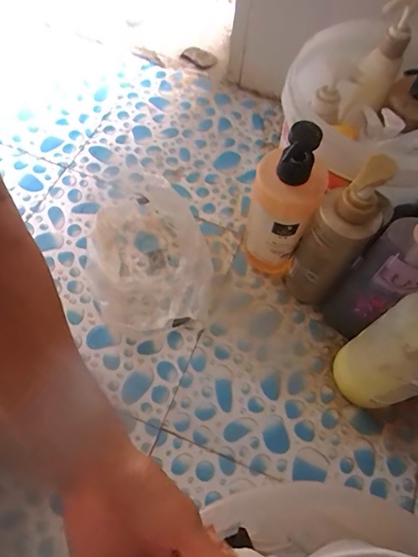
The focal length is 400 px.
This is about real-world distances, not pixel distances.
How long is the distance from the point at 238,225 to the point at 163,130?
0.231 meters

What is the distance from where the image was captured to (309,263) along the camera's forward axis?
0.498 m

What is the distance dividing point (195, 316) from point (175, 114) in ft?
1.329

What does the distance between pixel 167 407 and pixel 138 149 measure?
0.420m

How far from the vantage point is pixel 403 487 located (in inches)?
18.51

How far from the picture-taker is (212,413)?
0.496m

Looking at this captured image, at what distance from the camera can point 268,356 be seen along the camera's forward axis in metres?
0.532

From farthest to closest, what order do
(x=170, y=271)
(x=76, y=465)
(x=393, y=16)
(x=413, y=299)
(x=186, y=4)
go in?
(x=186, y=4)
(x=170, y=271)
(x=393, y=16)
(x=413, y=299)
(x=76, y=465)

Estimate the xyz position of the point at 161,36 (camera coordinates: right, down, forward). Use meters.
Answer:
(-0.137, -0.692, 1.160)

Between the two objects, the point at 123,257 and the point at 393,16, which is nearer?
the point at 393,16

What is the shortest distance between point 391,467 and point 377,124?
42.1cm

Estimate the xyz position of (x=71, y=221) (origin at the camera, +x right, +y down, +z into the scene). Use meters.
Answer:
(-0.204, -0.085, 0.603)

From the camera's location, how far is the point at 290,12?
19.55 inches

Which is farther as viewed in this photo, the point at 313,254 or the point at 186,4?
the point at 186,4

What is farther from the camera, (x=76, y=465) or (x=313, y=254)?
(x=313, y=254)

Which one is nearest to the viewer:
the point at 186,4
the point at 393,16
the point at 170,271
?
the point at 393,16

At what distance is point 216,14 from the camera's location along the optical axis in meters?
1.049

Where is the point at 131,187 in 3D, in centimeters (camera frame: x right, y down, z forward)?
(-12.3, -14.3, 63.8)

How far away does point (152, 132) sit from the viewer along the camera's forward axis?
27.55 inches

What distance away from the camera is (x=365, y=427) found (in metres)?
0.505

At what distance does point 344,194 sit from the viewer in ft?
1.398

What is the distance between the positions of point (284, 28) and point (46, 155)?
41.0 cm

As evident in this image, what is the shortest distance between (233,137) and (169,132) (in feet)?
0.367
